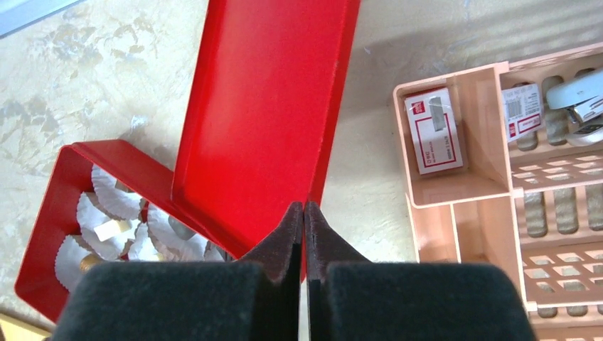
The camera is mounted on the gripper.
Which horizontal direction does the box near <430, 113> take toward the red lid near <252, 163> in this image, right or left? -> left
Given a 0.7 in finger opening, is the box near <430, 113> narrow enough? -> no
